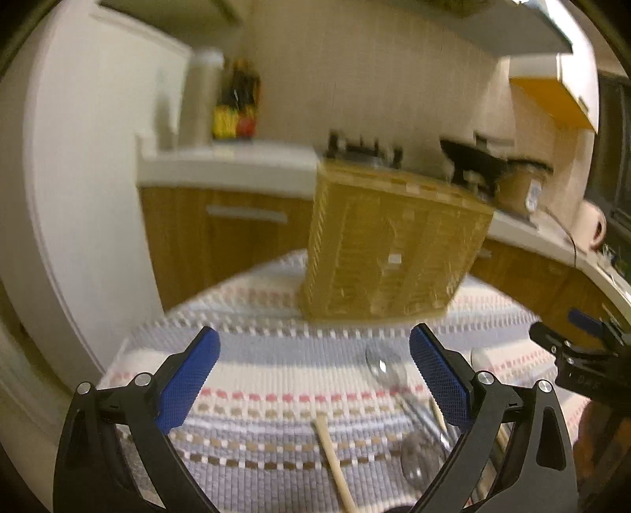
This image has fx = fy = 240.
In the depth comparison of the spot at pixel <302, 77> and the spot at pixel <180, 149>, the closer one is the spot at pixel <180, 149>.
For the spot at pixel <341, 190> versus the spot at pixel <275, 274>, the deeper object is the spot at pixel <275, 274>.
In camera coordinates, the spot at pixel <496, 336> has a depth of 25 centimetres.
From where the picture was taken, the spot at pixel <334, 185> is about 16 centimetres away.
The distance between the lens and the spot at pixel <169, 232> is 41 centimetres.
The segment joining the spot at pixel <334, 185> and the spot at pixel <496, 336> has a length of 29 centimetres.
